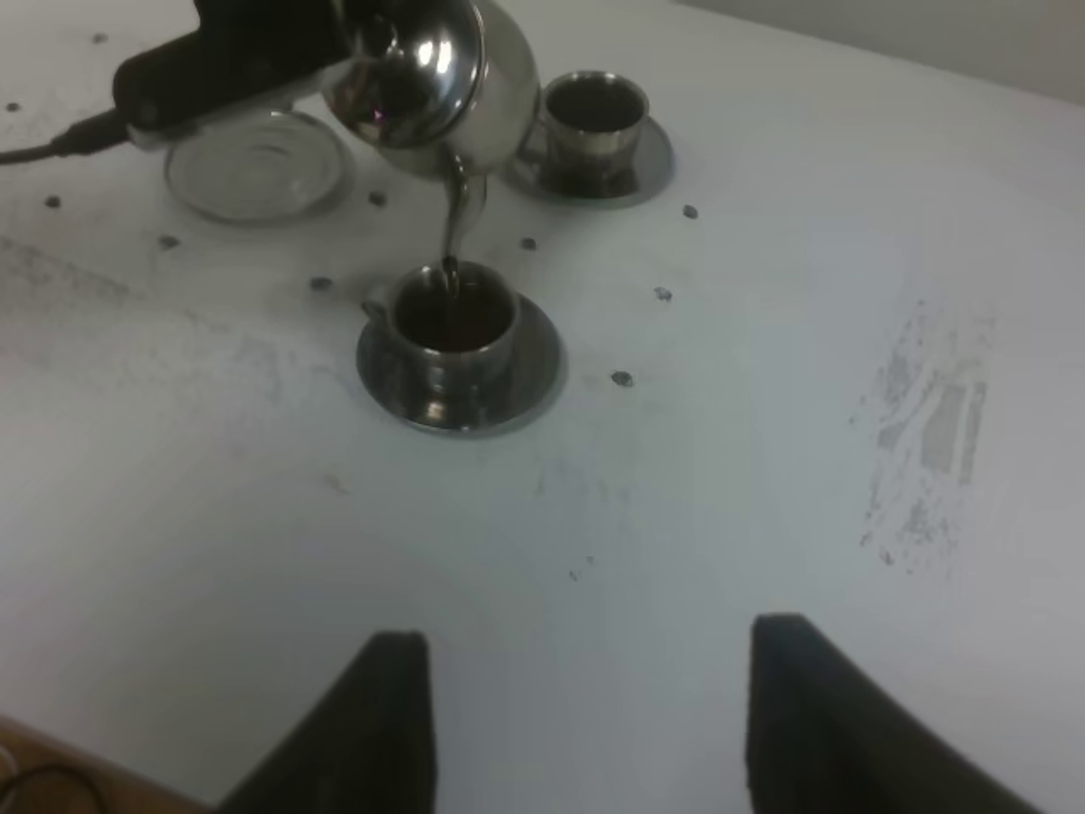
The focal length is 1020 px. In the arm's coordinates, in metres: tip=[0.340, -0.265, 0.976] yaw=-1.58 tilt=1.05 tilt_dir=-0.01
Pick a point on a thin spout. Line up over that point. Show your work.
Thin spout: pixel (460, 200)
Going straight down, the gripper lands: below the image
Gap right in the image ~ -0.037 m
Gap up in the image ~ 0.282 m
Image right, in the arm's axes = (cos(yaw), sin(yaw)) = (cos(-1.58), sin(-1.58)) = (-0.009, -1.000)
Image up, in the arm's axes = (-sin(yaw), cos(yaw)) = (1.000, -0.009)
Move = gap right * image right + gap up * image up = -0.037 * (-0.009, -1.000) + 0.282 * (1.000, -0.009) = (0.282, 0.034) m
New position = tip + move = (0.340, -0.265) + (0.282, 0.034) = (0.622, -0.231) m
Length of the move = sqrt(0.282**2 + 0.034**2) = 0.284 m
Lined up before moving (within 0.02 m)? 0.284 >= 0.02, so no
